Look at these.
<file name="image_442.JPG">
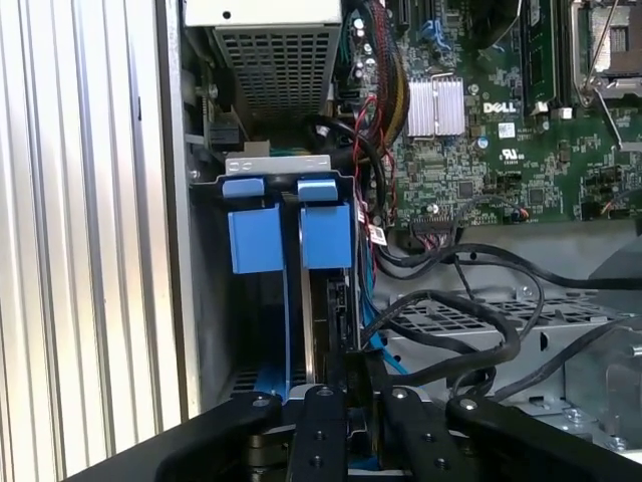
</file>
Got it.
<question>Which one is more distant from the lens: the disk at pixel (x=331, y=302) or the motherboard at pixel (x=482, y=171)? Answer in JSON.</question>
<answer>{"estimate": "motherboard"}</answer>
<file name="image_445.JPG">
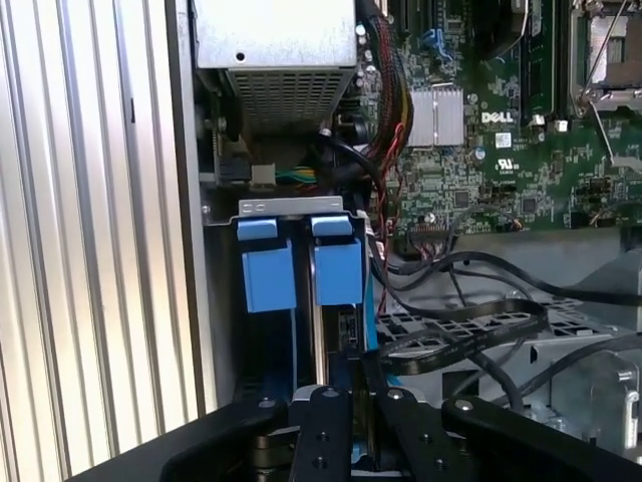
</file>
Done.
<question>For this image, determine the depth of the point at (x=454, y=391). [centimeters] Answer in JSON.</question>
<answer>{"estimate_cm": 24.0}</answer>
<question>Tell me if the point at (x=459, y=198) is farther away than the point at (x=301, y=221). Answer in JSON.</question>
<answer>{"estimate": true}</answer>
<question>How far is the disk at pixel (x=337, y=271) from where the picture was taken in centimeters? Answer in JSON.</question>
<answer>{"estimate_cm": 17.2}</answer>
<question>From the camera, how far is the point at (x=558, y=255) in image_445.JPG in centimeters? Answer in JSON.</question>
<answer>{"estimate_cm": 34.4}</answer>
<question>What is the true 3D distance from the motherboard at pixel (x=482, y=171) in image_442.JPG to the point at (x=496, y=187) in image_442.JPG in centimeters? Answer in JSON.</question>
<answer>{"estimate_cm": 1.7}</answer>
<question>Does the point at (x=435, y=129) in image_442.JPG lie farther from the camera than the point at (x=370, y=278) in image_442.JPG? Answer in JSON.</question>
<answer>{"estimate": true}</answer>
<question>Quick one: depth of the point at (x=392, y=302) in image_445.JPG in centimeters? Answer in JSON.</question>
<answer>{"estimate_cm": 31.5}</answer>
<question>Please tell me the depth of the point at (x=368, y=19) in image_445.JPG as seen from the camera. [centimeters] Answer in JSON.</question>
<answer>{"estimate_cm": 22.9}</answer>
